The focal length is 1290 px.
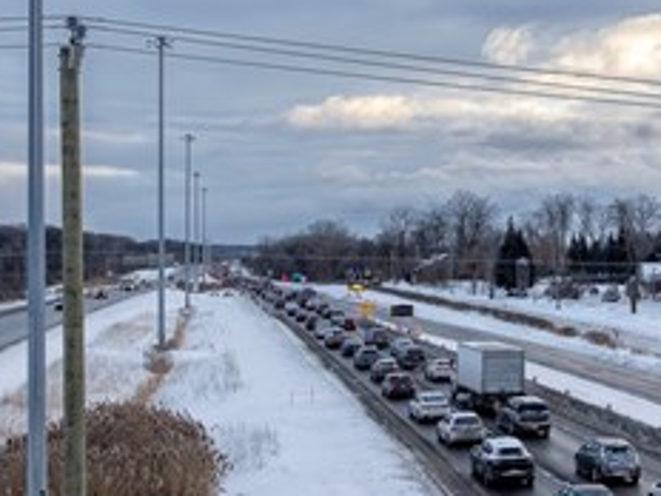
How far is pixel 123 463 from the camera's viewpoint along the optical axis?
3312cm

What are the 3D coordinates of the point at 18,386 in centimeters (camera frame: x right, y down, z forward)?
(-1520, 689, 6638)

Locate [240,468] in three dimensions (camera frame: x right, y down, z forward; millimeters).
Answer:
(-2639, 6643, 39222)

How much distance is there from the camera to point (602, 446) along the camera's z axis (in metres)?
36.9

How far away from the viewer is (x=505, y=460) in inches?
1420

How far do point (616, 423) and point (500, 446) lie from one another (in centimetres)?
1412

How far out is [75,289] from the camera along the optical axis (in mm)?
10819

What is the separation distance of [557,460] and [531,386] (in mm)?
22838

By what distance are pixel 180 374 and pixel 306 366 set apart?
856 centimetres

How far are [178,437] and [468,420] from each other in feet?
39.5

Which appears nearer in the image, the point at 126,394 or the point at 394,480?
the point at 394,480

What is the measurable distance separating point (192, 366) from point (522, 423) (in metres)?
32.8

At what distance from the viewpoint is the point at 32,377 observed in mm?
26147

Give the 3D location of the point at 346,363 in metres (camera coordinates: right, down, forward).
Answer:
(1.02, 7.15, 79.95)

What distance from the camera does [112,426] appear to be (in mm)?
38516

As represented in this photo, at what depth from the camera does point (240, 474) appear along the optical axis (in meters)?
38.2

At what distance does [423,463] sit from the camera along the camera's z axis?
1597 inches

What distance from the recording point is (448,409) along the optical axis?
5085cm

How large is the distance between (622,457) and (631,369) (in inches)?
1660
